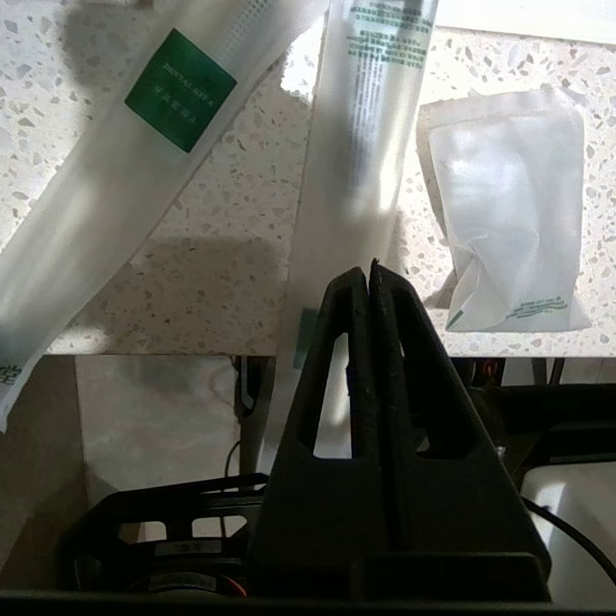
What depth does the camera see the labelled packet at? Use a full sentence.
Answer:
The distance from the camera to the labelled packet is 182 millimetres.
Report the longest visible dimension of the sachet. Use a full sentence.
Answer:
The longest measurement of the sachet is around 86 millimetres.
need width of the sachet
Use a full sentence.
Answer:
Measured across, the sachet comes to 54 millimetres.
